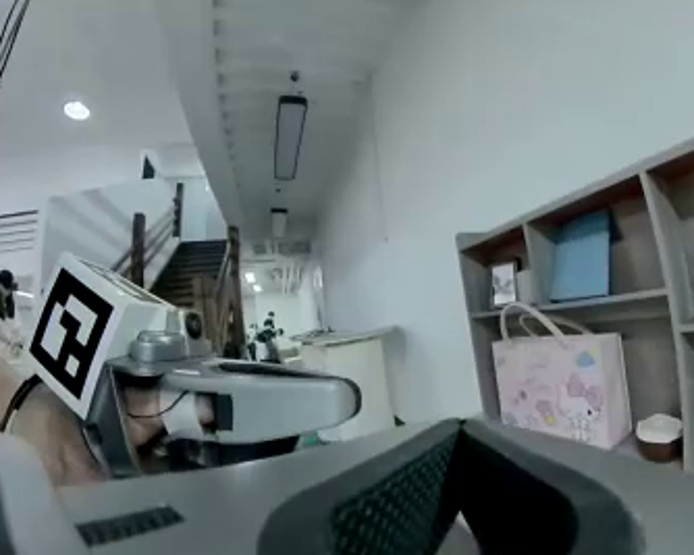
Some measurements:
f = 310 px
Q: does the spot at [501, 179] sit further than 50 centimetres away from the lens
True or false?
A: true
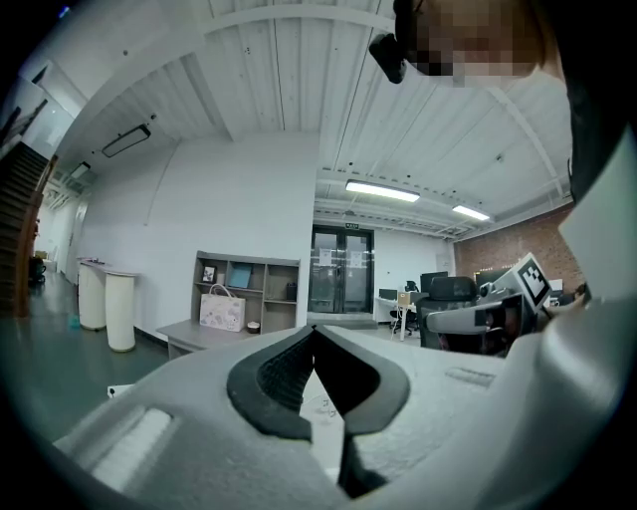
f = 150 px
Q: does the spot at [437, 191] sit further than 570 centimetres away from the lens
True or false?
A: false
